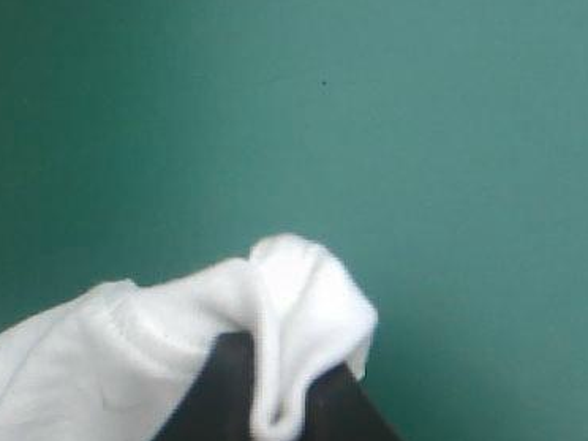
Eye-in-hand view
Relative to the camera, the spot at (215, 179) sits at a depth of 24.3 cm.
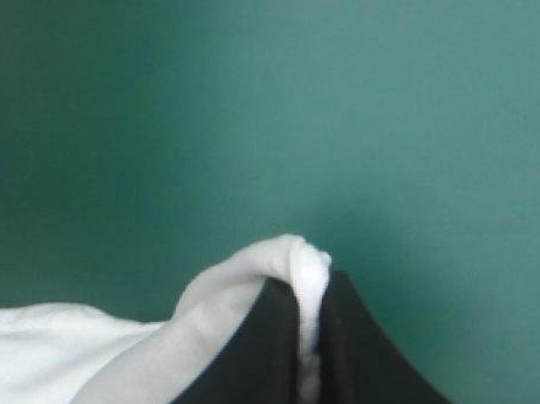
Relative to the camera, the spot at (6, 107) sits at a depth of 25.4 cm.
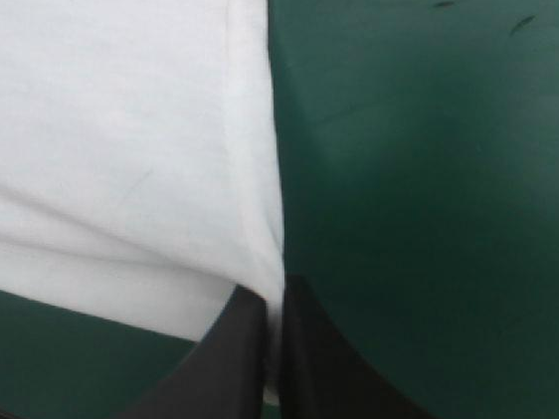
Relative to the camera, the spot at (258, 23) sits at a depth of 12.7 cm.
